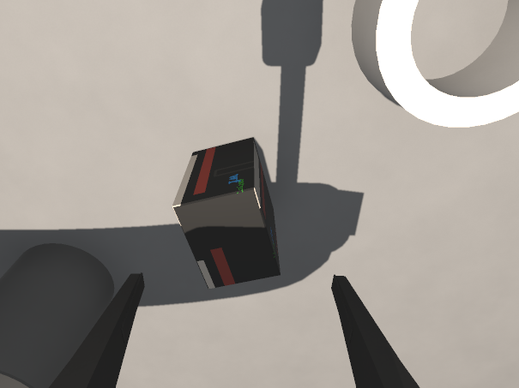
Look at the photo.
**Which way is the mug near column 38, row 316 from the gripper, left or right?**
Left

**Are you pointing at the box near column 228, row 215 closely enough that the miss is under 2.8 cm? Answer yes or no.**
Yes

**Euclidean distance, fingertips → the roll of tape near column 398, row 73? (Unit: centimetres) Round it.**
Approximately 13 cm

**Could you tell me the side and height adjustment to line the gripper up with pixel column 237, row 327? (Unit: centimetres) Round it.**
0 cm to the left and 18 cm down

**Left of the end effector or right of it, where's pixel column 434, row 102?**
Right

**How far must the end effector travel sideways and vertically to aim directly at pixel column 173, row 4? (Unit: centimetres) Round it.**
4 cm to the left and 11 cm up

